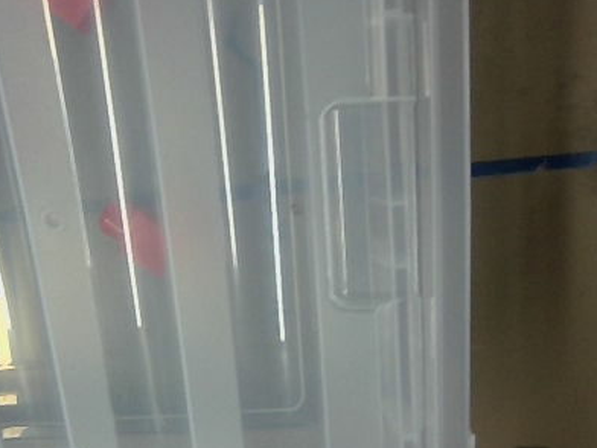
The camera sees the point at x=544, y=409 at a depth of 50.2 centimeters.
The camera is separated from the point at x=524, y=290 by 48.7 centimeters.
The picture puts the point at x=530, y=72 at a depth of 46.3 centimeters.
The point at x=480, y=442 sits 50.4 centimeters from the camera.
